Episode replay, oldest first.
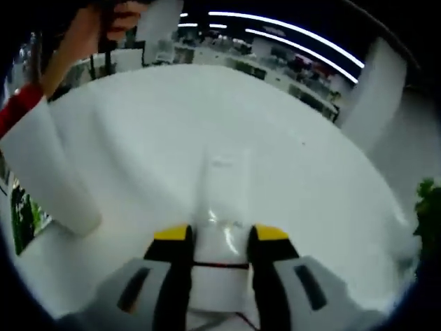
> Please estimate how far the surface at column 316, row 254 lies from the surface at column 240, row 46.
approx 548.9 centimeters
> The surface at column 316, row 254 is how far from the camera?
It's roughly 12.7 centimeters from the lens.
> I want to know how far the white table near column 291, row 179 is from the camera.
20.9 centimeters, roughly.
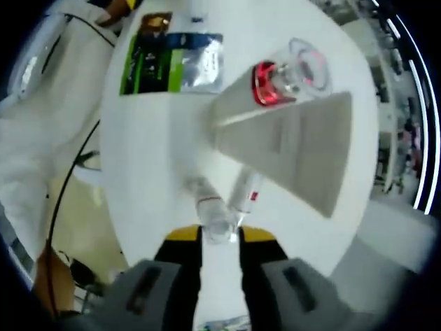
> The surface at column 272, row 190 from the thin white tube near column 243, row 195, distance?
About 7.8 centimeters apart.
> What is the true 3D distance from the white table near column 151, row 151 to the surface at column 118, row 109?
Roughly 8.6 centimeters.
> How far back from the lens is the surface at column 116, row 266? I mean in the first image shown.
Estimated at 7.7 centimeters.
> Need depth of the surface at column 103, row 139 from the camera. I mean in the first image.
Roughly 16.5 centimeters from the viewpoint.
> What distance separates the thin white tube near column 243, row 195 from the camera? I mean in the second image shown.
22.4 centimeters or so.
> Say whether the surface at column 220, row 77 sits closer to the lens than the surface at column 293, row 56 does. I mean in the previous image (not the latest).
Yep
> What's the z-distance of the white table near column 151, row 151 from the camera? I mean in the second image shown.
19.6 centimeters.
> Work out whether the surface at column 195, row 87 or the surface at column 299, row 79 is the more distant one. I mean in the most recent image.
the surface at column 195, row 87
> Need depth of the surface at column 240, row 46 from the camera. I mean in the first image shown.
Estimated at 369.5 centimeters.
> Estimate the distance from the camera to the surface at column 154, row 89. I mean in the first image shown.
Its depth is about 31.7 centimeters.
